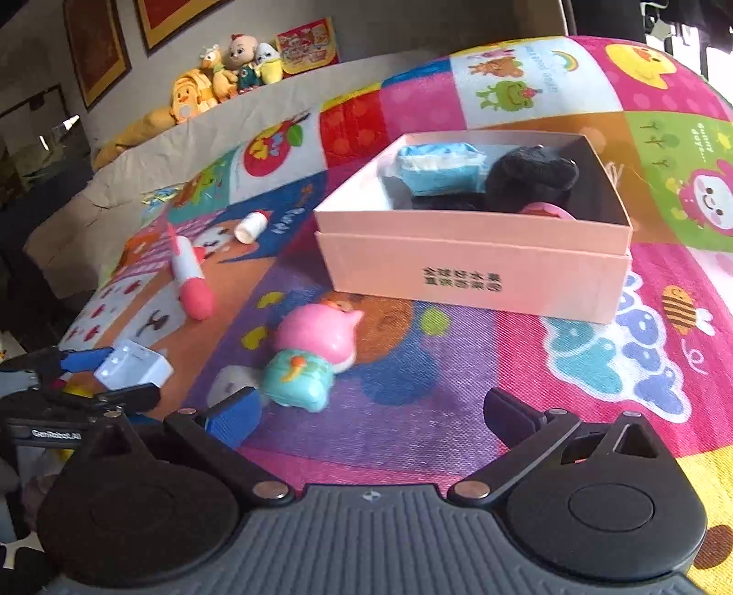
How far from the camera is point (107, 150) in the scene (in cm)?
143.6

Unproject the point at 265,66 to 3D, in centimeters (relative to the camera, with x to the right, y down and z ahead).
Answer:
(-42.3, -97.7, 107.4)

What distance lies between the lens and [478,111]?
0.343m

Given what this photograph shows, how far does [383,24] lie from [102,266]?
1.336 meters

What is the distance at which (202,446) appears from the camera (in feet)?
0.225

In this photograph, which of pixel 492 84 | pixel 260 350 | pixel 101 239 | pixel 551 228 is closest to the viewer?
pixel 551 228

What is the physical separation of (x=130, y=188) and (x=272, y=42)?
1.123 meters

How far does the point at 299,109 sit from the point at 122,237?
81.0 cm

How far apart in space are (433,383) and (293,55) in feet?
4.584

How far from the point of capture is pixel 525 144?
29.2cm

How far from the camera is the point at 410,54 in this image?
818mm

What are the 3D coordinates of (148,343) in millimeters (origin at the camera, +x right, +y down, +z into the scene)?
(-207, 32, 268)

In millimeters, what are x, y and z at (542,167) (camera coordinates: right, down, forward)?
(116, -96, 197)

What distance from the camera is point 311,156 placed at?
0.452 meters

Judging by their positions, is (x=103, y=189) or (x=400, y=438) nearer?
(x=400, y=438)

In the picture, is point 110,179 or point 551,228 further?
point 110,179

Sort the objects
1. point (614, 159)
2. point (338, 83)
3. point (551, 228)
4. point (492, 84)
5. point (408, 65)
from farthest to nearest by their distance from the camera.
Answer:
point (338, 83), point (408, 65), point (492, 84), point (614, 159), point (551, 228)

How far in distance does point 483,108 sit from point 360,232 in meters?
0.266

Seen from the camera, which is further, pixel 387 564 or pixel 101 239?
pixel 101 239

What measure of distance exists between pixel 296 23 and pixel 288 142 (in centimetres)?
101.5

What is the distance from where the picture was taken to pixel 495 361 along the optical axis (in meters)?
0.181

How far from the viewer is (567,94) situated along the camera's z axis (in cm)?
29.4

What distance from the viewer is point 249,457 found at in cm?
16.4
